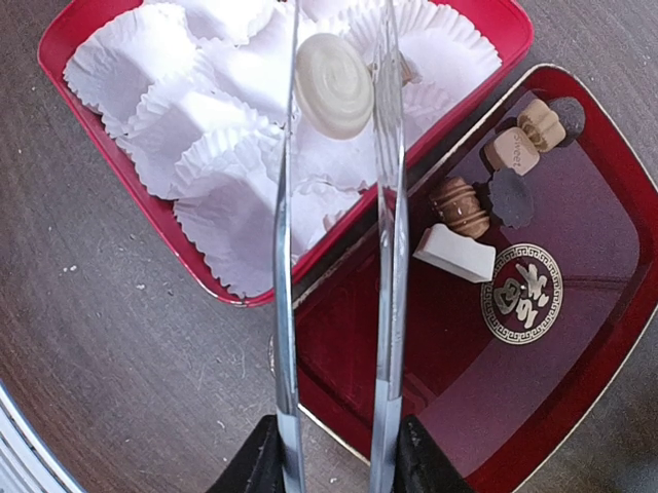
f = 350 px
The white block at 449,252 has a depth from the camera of 14.9 centimetres.
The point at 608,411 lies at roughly 17.0 centimetres from the camera.
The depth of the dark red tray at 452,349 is 16.8 centimetres.
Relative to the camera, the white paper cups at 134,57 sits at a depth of 16.0 centimetres.
